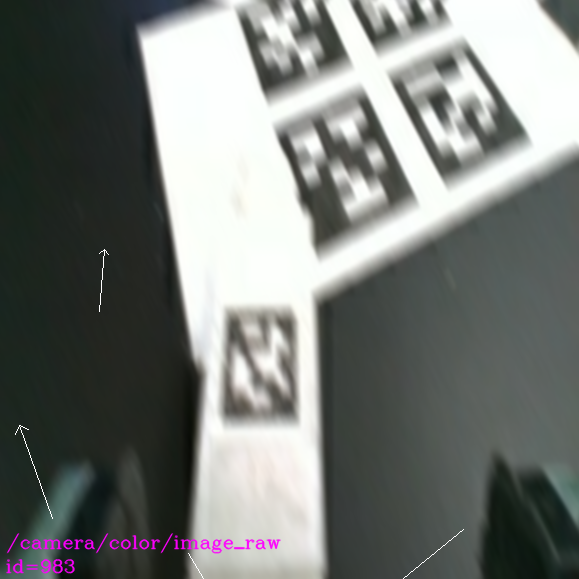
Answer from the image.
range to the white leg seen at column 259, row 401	10.4 cm.
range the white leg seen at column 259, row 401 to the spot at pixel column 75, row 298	9.3 cm.
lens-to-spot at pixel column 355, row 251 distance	16.4 cm.
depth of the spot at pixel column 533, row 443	13.3 cm.
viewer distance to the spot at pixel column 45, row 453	13.4 cm.
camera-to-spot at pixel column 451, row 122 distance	19.4 cm.
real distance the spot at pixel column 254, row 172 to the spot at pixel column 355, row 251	4.9 cm.
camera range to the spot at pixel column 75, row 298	15.7 cm.
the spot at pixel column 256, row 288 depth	11.8 cm.
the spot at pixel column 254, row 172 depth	17.9 cm.
